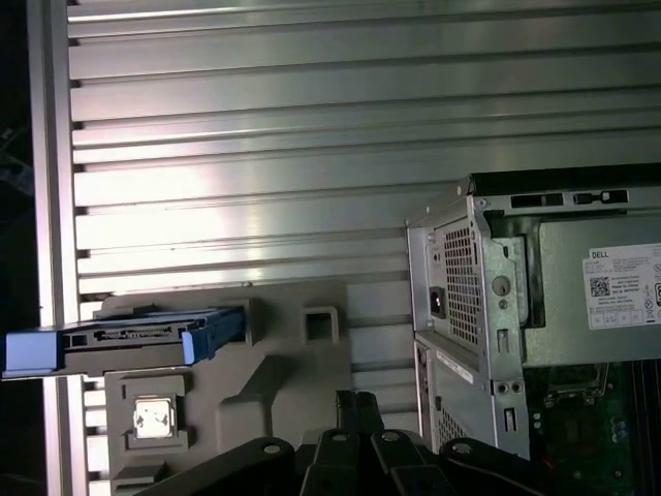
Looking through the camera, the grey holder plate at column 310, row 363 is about 14.3 in away.
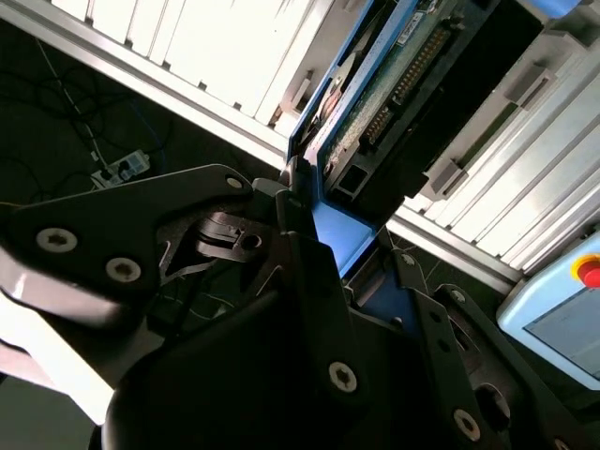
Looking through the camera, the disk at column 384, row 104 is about 4.6 in away.
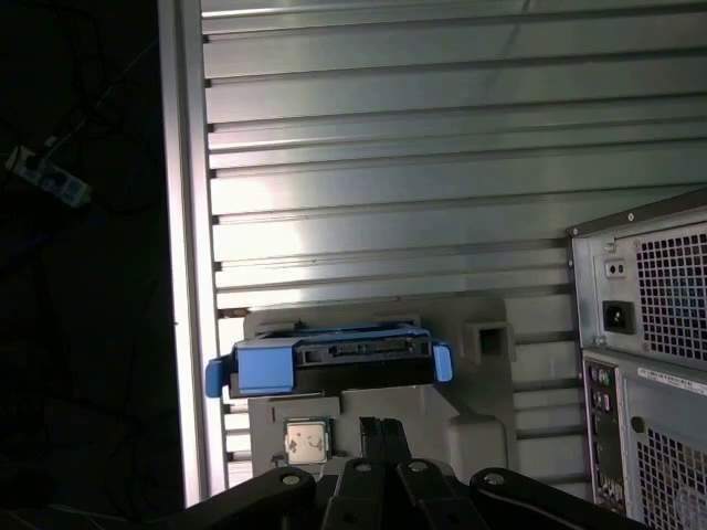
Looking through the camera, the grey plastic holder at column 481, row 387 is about 14.2 in away.
